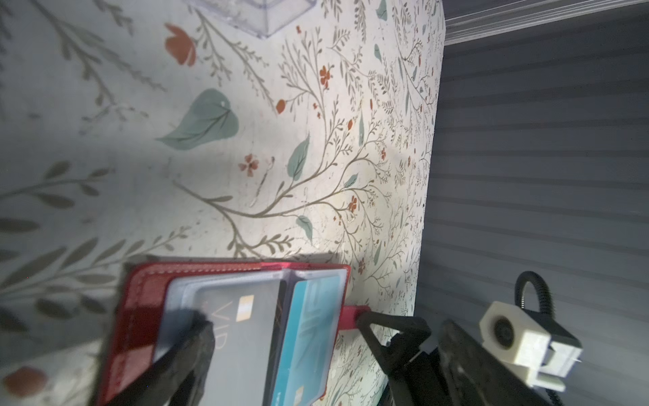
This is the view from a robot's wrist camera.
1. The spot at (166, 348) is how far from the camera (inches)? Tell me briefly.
Approximately 3.5 inches.
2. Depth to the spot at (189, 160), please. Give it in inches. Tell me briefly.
Maybe 3.5 inches.
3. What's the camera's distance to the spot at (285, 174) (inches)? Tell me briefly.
About 5.4 inches from the camera.
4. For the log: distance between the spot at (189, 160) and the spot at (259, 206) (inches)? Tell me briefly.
My estimate is 1.6 inches.
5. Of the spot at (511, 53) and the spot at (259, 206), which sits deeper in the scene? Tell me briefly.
The spot at (511, 53), by depth.
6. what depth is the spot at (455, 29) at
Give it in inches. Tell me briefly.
22.2 inches, roughly.
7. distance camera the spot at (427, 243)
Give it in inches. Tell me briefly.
Estimated at 24.3 inches.
